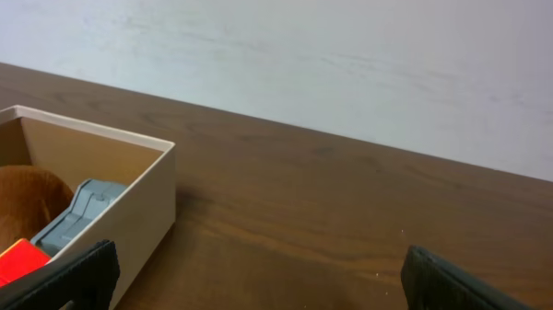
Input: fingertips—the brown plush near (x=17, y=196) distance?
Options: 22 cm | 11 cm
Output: 22 cm
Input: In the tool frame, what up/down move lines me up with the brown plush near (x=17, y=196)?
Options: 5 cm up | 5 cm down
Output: 5 cm down
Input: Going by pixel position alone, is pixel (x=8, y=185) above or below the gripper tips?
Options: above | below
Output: above
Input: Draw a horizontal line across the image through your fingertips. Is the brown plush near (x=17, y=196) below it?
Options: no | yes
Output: no
